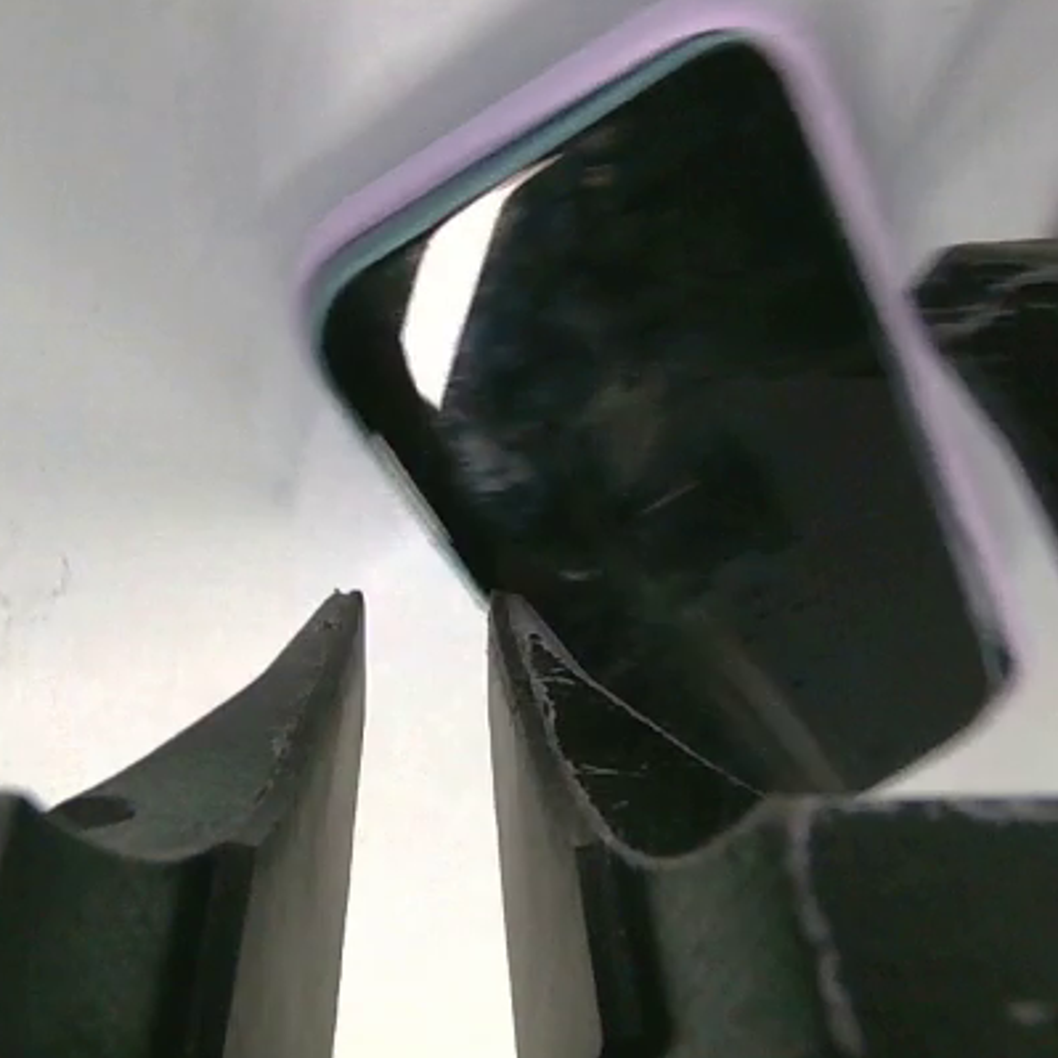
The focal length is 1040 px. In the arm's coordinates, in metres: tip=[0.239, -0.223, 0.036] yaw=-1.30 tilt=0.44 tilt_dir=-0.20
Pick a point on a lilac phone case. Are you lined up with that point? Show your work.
Lilac phone case: pixel (682, 17)
Going straight down, the gripper lands at: (393, 530)
Offset right in the picture ~ 0.040 m
Offset up in the picture ~ 0.076 m
Picture right, in the arm's axes = (cos(yaw), sin(yaw)) = (cos(-1.30), sin(-1.30)) = (0.267, -0.964)
Picture up, in the arm's axes = (-sin(yaw), cos(yaw)) = (0.964, 0.267)
Move = offset right * picture right + offset up * picture up = 0.040 * (0.267, -0.964) + 0.076 * (0.964, 0.267) = (0.084, -0.018) m
Goal = tip + move = (0.239, -0.223) + (0.084, -0.018) = (0.323, -0.241) m
Distance to move = sqrt(0.084**2 + (-0.018)**2) = 0.086 m
Lined up (within 0.02 m)? 0.086 >= 0.02, so no
